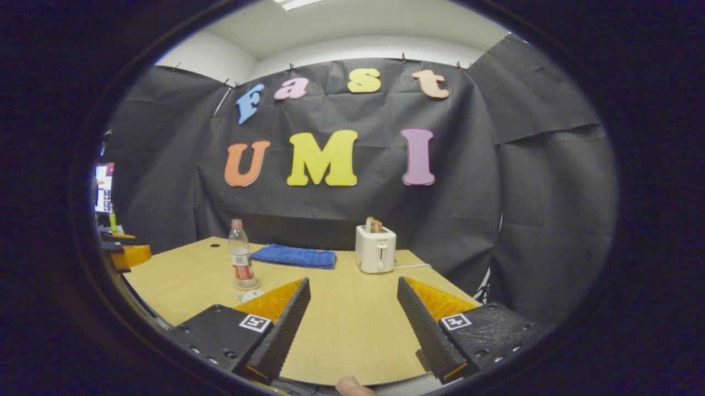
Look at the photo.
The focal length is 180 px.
d_depth(the point at (266,201), the point at (255,274)): 34.5cm
depth reading for the point at (424,280): 51.0cm
the point at (206,164) camera distance: 88.1cm
Euclidean distance the point at (357,184) to the point at (206,164): 108.4cm
camera-to-point at (356,81) distance: 84.8cm
d(the point at (356,81), the point at (424,280)): 122.0cm
